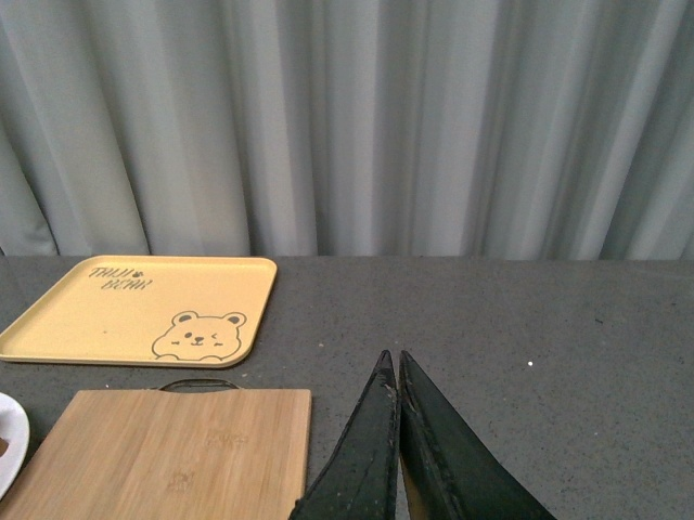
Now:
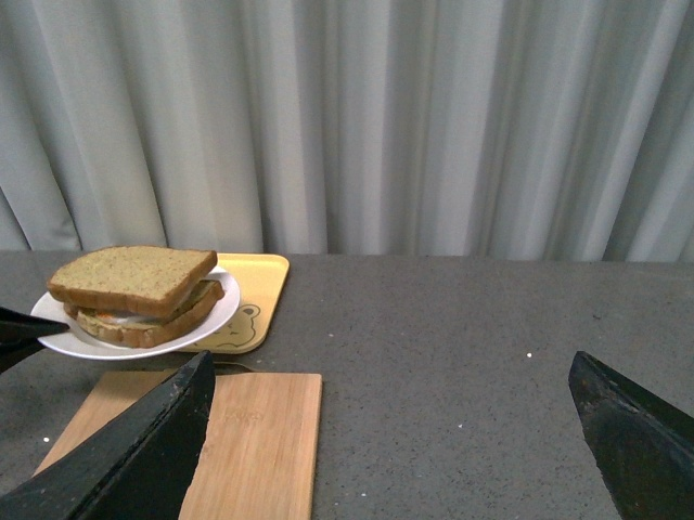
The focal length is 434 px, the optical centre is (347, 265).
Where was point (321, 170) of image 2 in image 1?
[309, 168]
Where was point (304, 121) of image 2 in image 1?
[290, 117]
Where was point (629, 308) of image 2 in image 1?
[632, 310]
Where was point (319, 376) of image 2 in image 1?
[308, 392]
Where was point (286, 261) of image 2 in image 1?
[274, 264]
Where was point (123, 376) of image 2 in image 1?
[97, 395]
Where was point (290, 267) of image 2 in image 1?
[277, 270]
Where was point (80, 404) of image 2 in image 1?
[49, 430]
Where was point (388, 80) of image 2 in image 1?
[378, 73]
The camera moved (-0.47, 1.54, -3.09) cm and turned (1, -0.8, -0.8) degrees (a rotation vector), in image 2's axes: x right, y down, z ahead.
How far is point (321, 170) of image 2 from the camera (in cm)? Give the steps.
Same point in image 1: (309, 168)
Lens distortion: small
With the camera's turn undone = (309, 168) rotated by (-1, 0.8, 0.8) degrees = (317, 176)
Parallax in y = 176 - 170 = 6 px, too small to triangulate
Estimated depth ≈ 68.4 cm
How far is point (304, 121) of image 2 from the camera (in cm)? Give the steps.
Same point in image 1: (290, 117)
Lens distortion: small
With the camera's turn undone = (290, 117) rotated by (-1, 0.8, 0.8) degrees = (298, 125)
Parallax in x = 298 - 304 = -6 px, too small to triangulate
Estimated depth ≈ 62.6 cm
